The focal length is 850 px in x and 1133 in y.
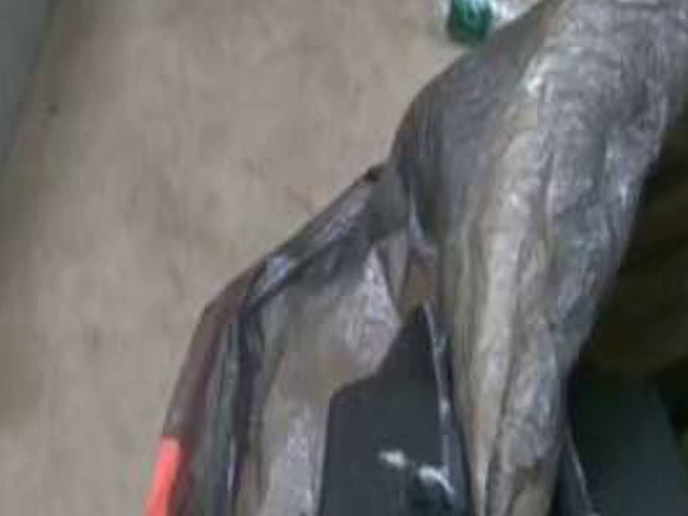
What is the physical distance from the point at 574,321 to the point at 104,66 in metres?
0.996

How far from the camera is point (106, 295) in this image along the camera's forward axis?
798mm

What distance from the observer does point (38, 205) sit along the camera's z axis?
88.4 centimetres

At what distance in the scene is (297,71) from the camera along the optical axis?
104.6cm

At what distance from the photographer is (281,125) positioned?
97.8 centimetres

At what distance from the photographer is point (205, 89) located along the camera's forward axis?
1.020 meters

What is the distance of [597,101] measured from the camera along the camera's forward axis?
0.453ft

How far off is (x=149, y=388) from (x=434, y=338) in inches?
24.14

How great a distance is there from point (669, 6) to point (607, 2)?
0.011 meters

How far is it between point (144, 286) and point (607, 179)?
712 mm

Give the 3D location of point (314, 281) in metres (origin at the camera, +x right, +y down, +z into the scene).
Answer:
(-0.006, 0.004, 0.194)

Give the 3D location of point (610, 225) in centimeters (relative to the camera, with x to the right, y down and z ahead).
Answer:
(4.1, -0.4, 13.0)

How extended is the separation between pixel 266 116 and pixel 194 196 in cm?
13.6

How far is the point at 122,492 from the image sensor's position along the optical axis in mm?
654

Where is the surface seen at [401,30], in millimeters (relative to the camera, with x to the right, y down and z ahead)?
(74, -216, 1111)

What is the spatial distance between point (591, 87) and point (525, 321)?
0.120 ft

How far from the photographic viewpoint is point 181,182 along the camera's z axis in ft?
2.981

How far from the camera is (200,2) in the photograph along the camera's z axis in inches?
44.94
